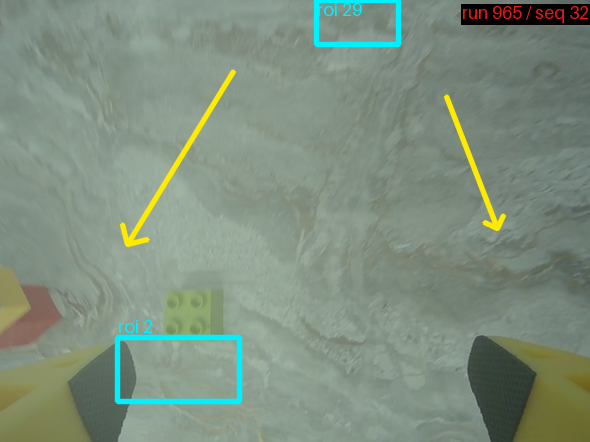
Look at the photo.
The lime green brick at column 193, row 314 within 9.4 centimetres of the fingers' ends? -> No
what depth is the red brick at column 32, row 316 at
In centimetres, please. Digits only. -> 24.1
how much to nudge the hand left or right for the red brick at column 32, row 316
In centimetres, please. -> left 17.9
